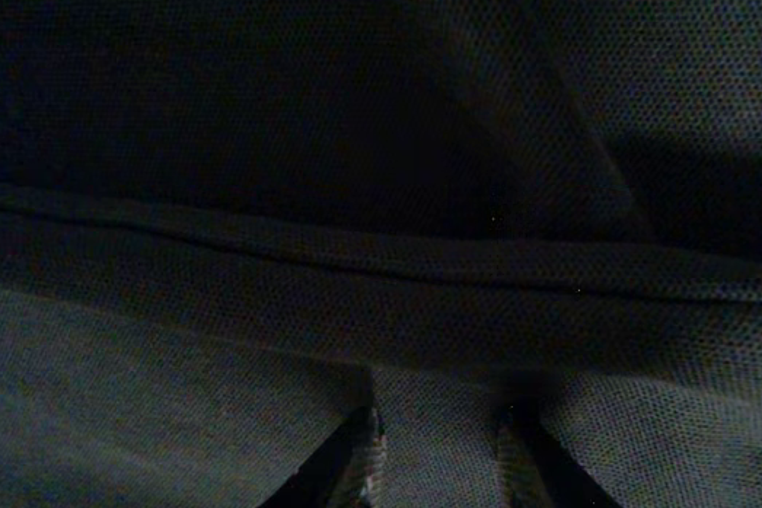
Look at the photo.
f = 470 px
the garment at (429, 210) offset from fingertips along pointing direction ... 5 mm
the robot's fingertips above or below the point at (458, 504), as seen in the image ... above
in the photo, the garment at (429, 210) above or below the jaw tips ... above
